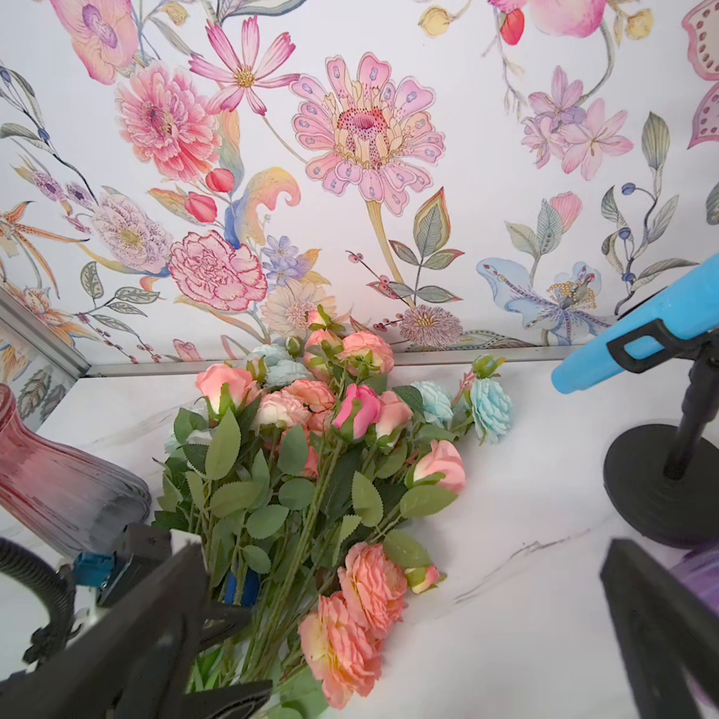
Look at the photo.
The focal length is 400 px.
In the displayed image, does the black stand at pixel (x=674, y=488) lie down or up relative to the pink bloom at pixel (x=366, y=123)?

down

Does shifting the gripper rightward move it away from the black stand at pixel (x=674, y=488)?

nope

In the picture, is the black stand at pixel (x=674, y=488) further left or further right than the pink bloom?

right

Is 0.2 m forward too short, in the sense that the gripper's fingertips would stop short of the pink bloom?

yep

